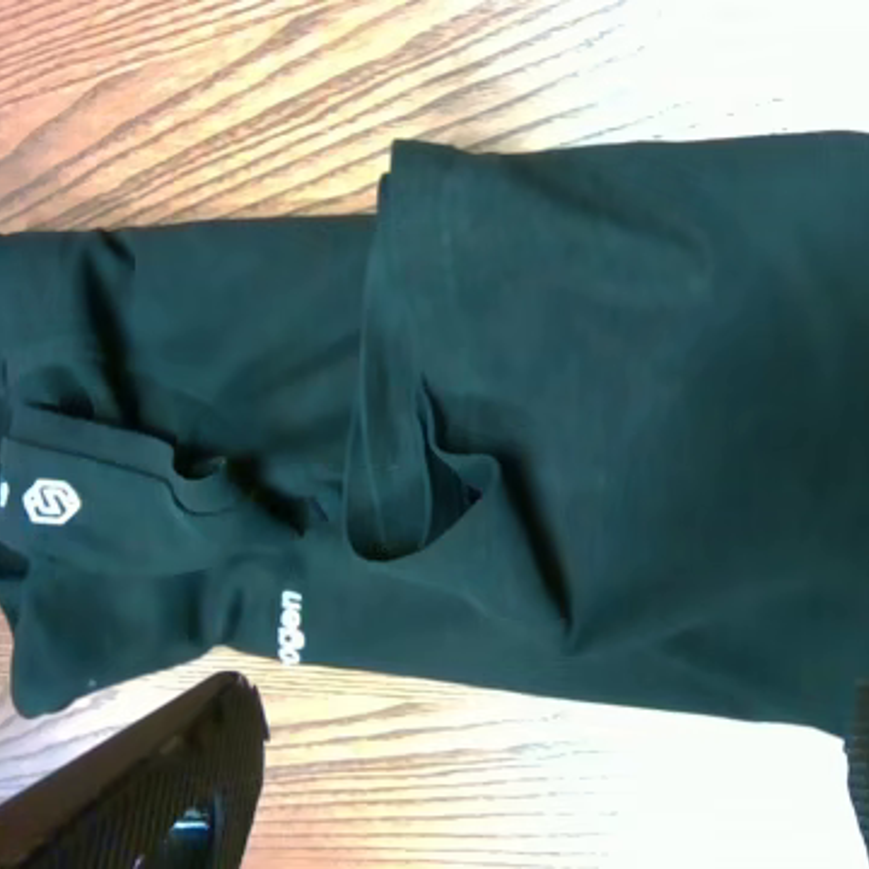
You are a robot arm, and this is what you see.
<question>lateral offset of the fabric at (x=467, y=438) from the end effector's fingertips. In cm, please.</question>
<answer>3.2 cm to the left</answer>
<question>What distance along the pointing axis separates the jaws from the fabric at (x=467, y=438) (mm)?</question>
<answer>183 mm</answer>
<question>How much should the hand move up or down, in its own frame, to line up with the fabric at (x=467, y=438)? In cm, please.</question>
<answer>4.8 cm down</answer>
